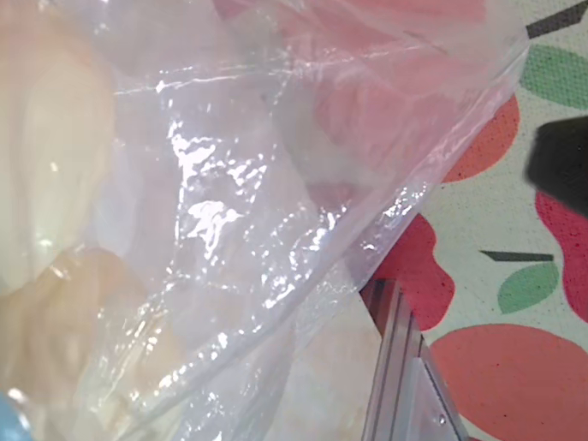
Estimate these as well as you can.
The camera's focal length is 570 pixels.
Weighing point (x=501, y=421) against point (x=552, y=49) for camera distance, the nearer is point (x=552, y=49).
Checking point (x=500, y=14) against point (x=423, y=378), the one with less depth is point (x=500, y=14).
The distance separating point (x=546, y=223) and point (x=552, y=49) is roughly 5 inches.
Between point (x=546, y=223) and point (x=465, y=313), the one more in the foreground is point (x=546, y=223).
The depth of point (x=547, y=293) is 20 inches.
The real-world distance between point (x=465, y=313) and point (x=423, y=378) is approximately 3 inches.
